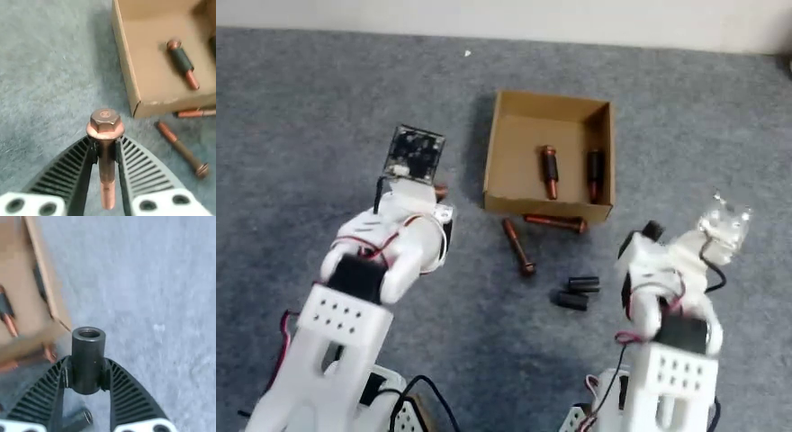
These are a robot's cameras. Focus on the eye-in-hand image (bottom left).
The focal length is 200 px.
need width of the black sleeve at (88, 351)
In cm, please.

1.8

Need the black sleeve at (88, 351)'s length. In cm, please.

4.0

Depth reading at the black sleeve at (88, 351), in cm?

11.1

